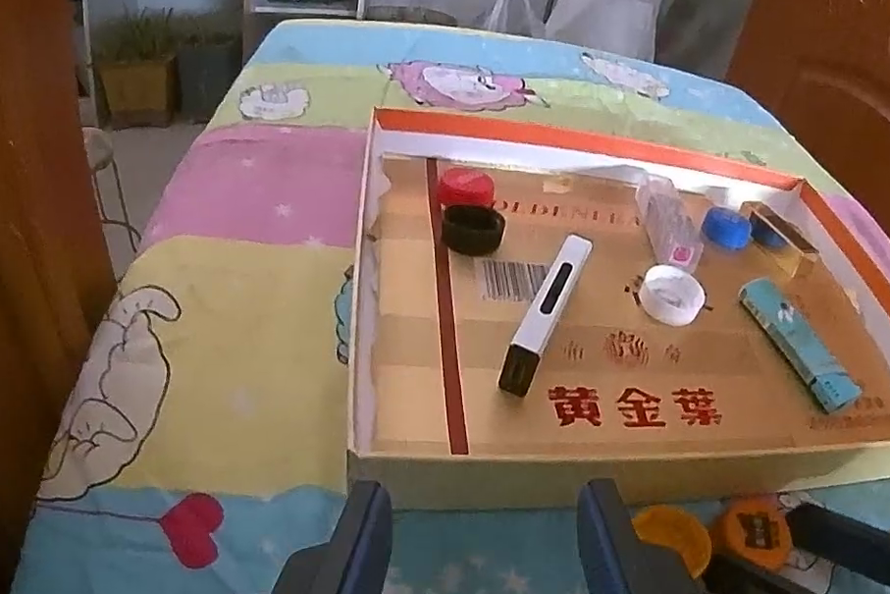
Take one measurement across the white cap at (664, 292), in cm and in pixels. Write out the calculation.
True span ≈ 3.2 cm
Edges: (640, 280), (701, 311)
Span in pixels = √((701 − 640)² + (311 − 280)²) = 68 px
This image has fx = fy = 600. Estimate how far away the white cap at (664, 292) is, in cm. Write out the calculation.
Depth = focal length × true span / span in pixels = 600 × 3.2 / 68 = 28.2 cm
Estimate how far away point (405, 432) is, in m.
0.21
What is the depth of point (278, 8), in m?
1.42
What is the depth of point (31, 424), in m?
0.17
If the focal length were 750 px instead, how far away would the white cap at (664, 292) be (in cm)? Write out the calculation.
Depth = focal length × true span / span in pixels = 750 × 3.2 / 68 = 35.3 cm
